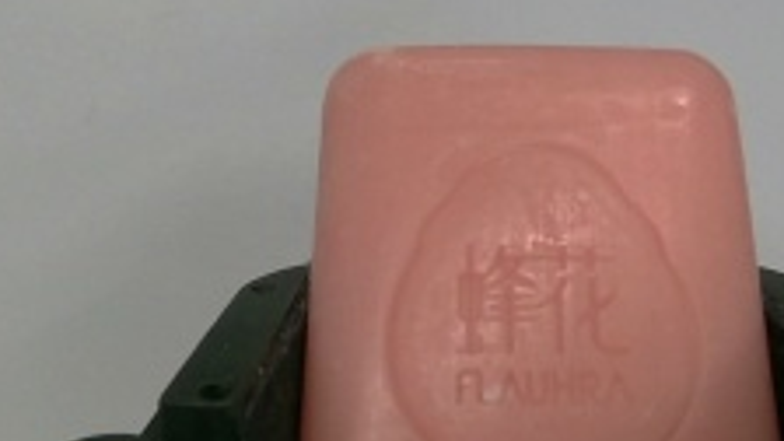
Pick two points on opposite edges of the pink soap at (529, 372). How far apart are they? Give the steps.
True span ≈ 4.4 cm
Opposite edges: (309, 372), (768, 372)
Span in pixels = 768 − 309 = 459 px
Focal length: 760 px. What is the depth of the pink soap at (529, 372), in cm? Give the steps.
Distance from the camera = focal length × true span / span in pixels = 760 × 4.4 / 459 = 7.3 cm
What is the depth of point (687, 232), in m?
0.074
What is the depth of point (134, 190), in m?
0.178
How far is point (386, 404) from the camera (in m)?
0.070
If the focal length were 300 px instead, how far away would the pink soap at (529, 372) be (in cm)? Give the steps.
Distance from the camera = focal length × true span / span in pixels = 300 × 4.4 / 459 = 2.9 cm
